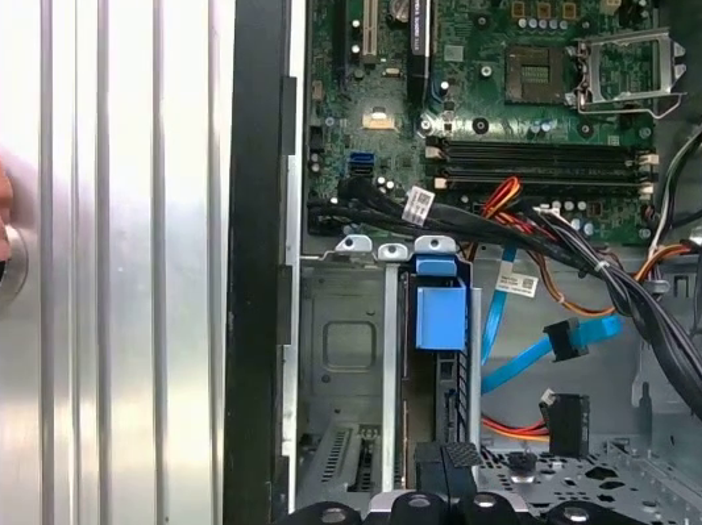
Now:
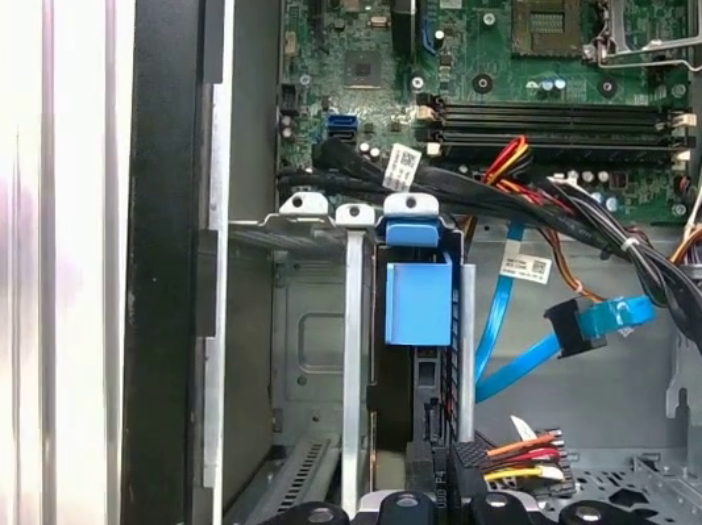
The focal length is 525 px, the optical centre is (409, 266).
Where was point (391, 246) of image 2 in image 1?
[420, 275]
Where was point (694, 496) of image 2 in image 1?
[655, 472]
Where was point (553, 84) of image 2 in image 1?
[540, 127]
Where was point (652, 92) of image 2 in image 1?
[623, 134]
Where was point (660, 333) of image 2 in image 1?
[627, 336]
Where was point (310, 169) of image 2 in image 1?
[335, 199]
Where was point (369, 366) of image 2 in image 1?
[402, 365]
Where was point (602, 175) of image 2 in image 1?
[581, 205]
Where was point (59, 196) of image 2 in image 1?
[113, 219]
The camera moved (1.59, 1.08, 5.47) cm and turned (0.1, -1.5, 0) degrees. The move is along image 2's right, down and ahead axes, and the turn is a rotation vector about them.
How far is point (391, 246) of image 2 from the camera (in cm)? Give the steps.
Match in image 1: (420, 275)
Lens distortion: small
Without the rotation = (420, 275) rotated by (-0.1, 1.5, 0) degrees = (434, 276)
Shift in x = 434 - 391 = 43 px
Pixels from centre = 434 - 409 = 25 px
Depth = (focal length · move right - pixels from centre · move ahead) / shift = (525 · 1.59 - 25 · 5.47) / 43 = (834.75 - 136.75) / 43 = 698 / 43 = 16.2 cm
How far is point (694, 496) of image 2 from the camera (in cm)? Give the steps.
Match in image 1: (655, 472)
Lens distortion: small
Without the rotation = (655, 472) rotated by (-0.1, 1.5, 0) degrees = (672, 476)
Shift in x = 672 - 694 = -22 px
Pixels from centre = 672 - 409 = 263 px
Depth = (focal length · move right - pixels from centre · move ahead) / shift = (525 · 1.59 - 263 · 5.47) / (-22) = (834.75 - 1438.61) / (-22) = -603.86 / (-22) = 27.4 cm
